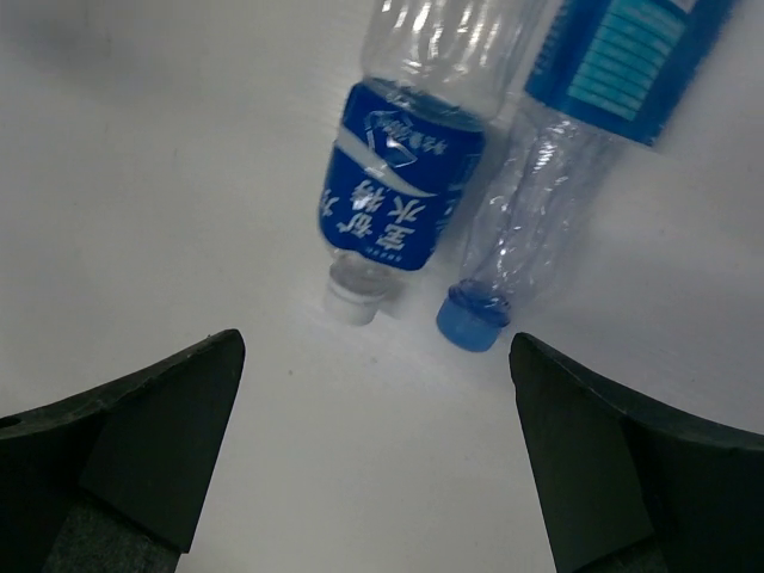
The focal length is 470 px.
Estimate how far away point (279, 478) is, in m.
0.334
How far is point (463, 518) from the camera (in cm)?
28.4
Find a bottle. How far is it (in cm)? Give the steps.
Location: (438, 60)
Edge pixels: (341, 118), (471, 172)
Span in the image = sqrt((471 - 341)^2 + (172 - 118)^2) = 141 px
Actual span: about 5.9 cm
Depth = focal length * actual span / span in the image = 470 * 5.9 / 141 = 19.7 cm
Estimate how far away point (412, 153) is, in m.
0.184
